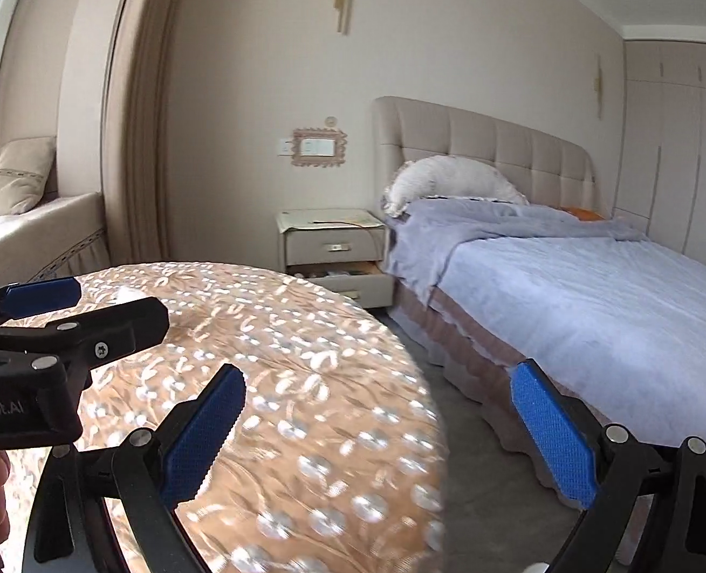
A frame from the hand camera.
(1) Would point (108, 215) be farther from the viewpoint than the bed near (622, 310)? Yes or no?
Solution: yes
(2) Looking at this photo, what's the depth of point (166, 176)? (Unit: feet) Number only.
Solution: 4.5
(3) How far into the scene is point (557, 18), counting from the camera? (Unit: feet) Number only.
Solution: 5.0
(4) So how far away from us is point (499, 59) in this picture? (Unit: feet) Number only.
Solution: 5.2
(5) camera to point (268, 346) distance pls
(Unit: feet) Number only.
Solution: 1.3
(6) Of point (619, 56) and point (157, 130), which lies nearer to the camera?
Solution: point (157, 130)
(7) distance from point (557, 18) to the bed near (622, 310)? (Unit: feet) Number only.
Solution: 8.2
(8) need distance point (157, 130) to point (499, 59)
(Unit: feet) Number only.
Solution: 6.5
